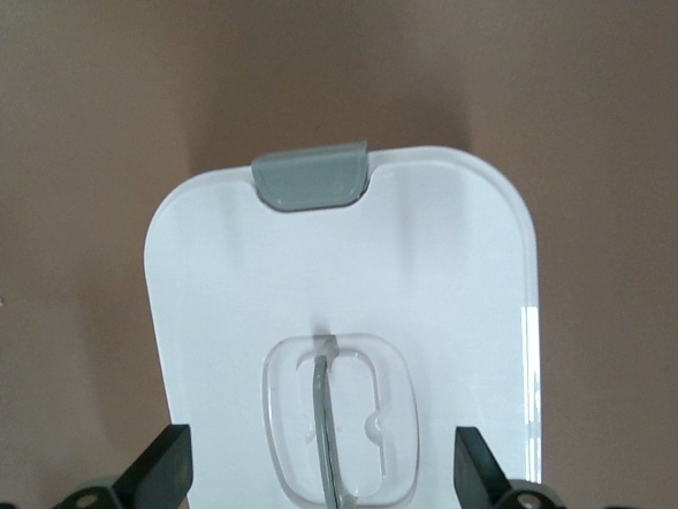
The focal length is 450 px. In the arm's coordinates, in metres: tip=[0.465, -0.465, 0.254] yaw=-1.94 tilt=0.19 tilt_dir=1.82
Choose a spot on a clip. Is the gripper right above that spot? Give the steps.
Clip: at (313, 174)
Spot straight below the gripper: (361, 351)
Gap right in the image ≈ -0.024 m
Gap up in the image ≈ 0.102 m
Image right, in the arm's axes = (cos(yaw), sin(yaw)) = (cos(-1.94), sin(-1.94)) = (-0.361, -0.933)
Image up, in the arm's axes = (-sin(yaw), cos(yaw)) = (0.933, -0.361)
Move = gap right × image right + gap up × image up = -0.024 × (-0.361, -0.933) + 0.102 × (0.933, -0.361) = (0.104, -0.014) m
Target = tip + move = (0.465, -0.465) + (0.104, -0.014) = (0.569, -0.479) m
Distance to move = √(0.104² + (-0.014)²) = 0.105 m
Lined up (within 0.02 m)? 0.105 ≥ 0.02, so no
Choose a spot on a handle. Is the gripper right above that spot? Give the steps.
Handle: at (326, 428)
Spot straight below the gripper: (361, 351)
Gap right in the image ≈ -0.023 m
Gap up in the image ≈ -0.050 m
Image right, in the arm's axes = (cos(yaw), sin(yaw)) = (cos(-1.94), sin(-1.94)) = (-0.361, -0.933)
Image up, in the arm's axes = (-sin(yaw), cos(yaw)) = (0.933, -0.361)
Move = gap right × image right + gap up × image up = -0.023 × (-0.361, -0.933) + (-0.050) × (0.933, -0.361) = (-0.038, 0.040) m
Target = tip + move = (0.465, -0.465) + (-0.038, 0.040) = (0.427, -0.425) m
Distance to move = √((-0.038)² + 0.040²) = 0.055 m
Lined up (within 0.02 m)? 0.055 ≥ 0.02, so no
